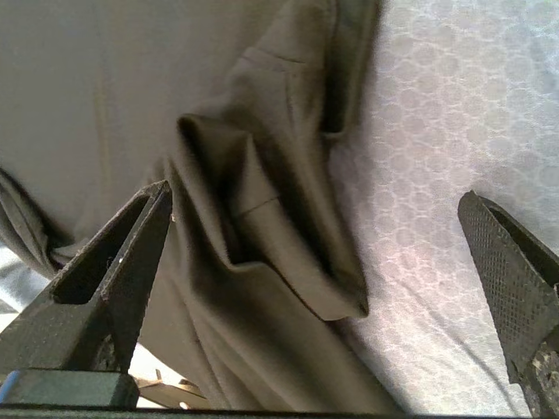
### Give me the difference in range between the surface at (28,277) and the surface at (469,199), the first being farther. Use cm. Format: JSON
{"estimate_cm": 28.6}

